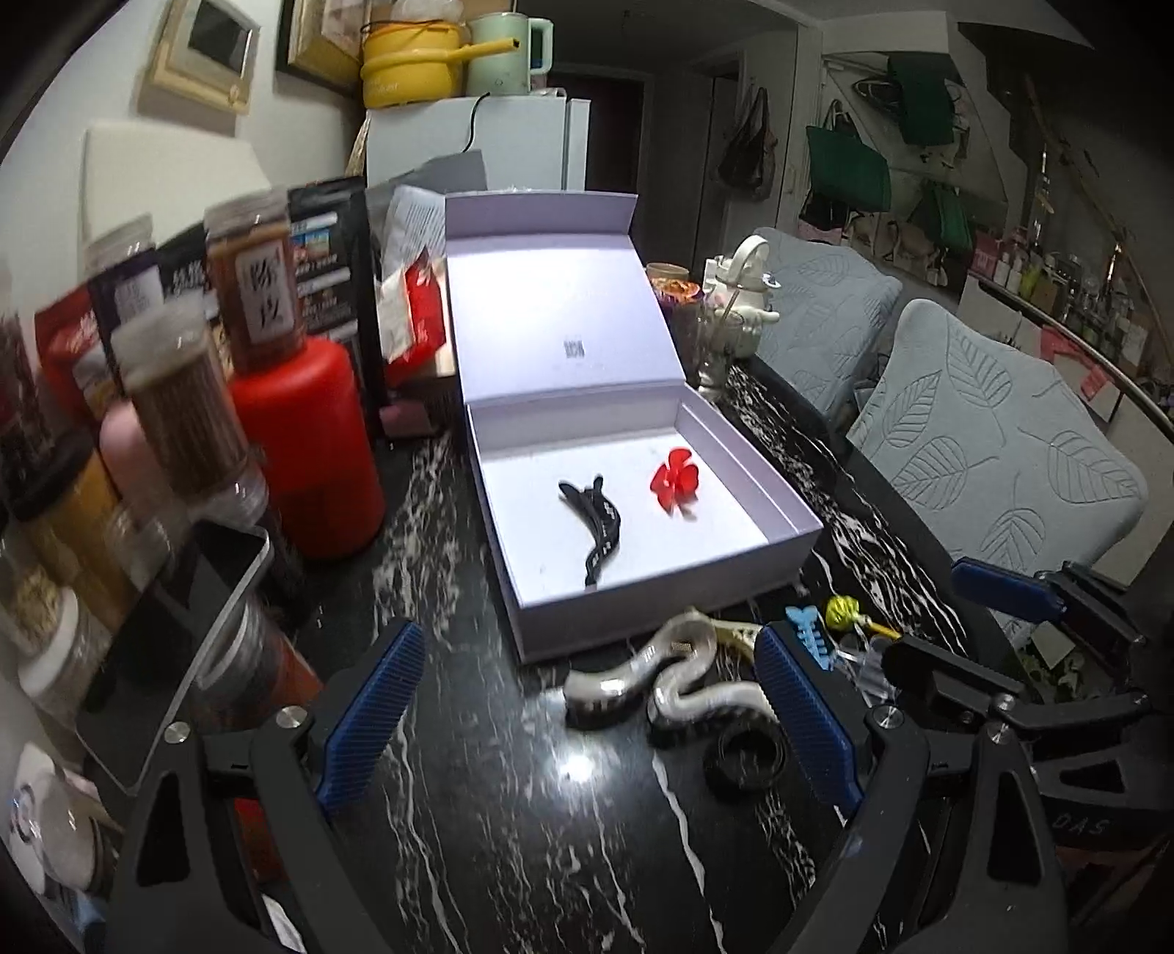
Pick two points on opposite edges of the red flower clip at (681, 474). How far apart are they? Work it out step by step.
Physical span: about 4.3 cm
Endpoints: (654, 492), (696, 465)
Span in the image = sqrt((696 - 654)^2 + (492 - 465)^2) = 50 px
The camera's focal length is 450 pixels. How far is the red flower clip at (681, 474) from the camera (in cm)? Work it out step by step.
Depth = focal length * physical span / span in the image = 450 * 4.3 / 50 = 38.7 cm
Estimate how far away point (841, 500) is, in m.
0.41
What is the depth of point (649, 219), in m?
3.19
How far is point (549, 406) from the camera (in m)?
0.41
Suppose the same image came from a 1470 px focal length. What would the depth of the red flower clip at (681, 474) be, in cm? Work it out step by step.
Depth = focal length * physical span / span in the image = 1470 * 4.3 / 50 = 126.4 cm
